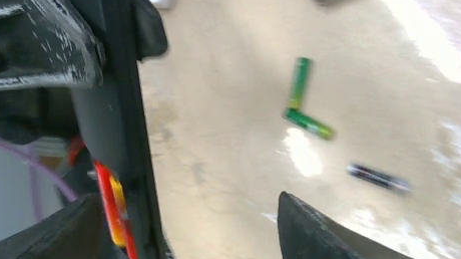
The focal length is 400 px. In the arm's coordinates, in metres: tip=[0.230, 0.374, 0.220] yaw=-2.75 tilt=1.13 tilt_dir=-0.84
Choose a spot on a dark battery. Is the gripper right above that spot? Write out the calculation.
Dark battery: pixel (391, 183)
Where the gripper would land: (187, 202)
Error right in the picture ≈ 0.042 m
Error up in the picture ≈ 0.017 m
Picture right, in the arm's axes = (cos(yaw), sin(yaw)) = (cos(-2.75), sin(-2.75)) = (-0.924, -0.382)
Picture up, in the arm's axes = (-sin(yaw), cos(yaw)) = (0.382, -0.924)
Move = error right × picture right + error up × picture up = 0.042 × (-0.924, -0.382) + 0.017 × (0.382, -0.924) = (-0.032, -0.032) m
Goal = tip + move = (0.230, 0.374) + (-0.032, -0.032) = (0.198, 0.342) m
Distance to move = √((-0.032)² + (-0.032)²) = 0.045 m
Lined up (within 0.02 m)? 0.045 ≥ 0.02, so no
